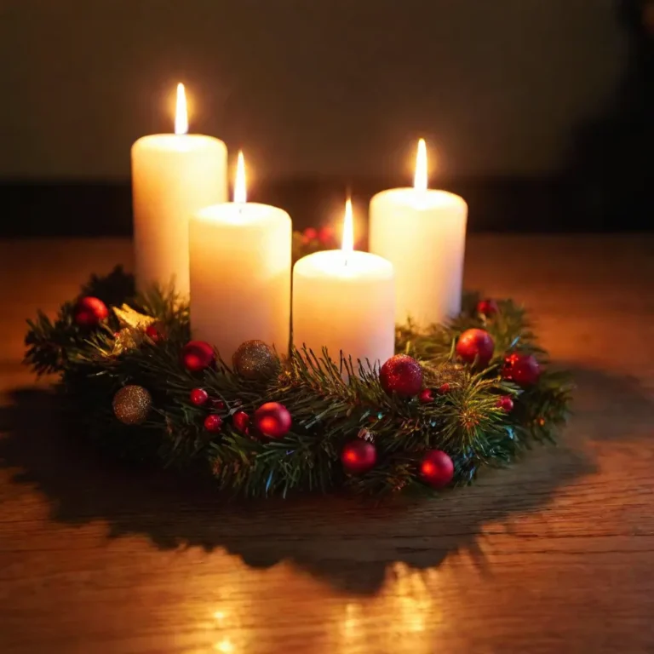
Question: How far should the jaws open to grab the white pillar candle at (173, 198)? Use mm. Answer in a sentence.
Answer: Edge to edge, the white pillar candle at (173, 198) spans 74 mm.

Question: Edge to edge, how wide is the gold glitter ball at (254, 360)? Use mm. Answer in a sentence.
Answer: The real width of the gold glitter ball at (254, 360) is roughly 30 mm.

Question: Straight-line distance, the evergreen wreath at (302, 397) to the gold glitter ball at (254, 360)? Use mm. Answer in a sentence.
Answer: The segment joining the evergreen wreath at (302, 397) and the gold glitter ball at (254, 360) has a length of 43 mm.

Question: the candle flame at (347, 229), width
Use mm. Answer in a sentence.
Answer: The true width of the candle flame at (347, 229) is 7 mm.

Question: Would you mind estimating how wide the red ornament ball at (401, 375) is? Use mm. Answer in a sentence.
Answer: The physical width of the red ornament ball at (401, 375) comes out to 29 mm.

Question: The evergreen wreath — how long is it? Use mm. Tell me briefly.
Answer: End to end, the evergreen wreath spans about 369 mm.

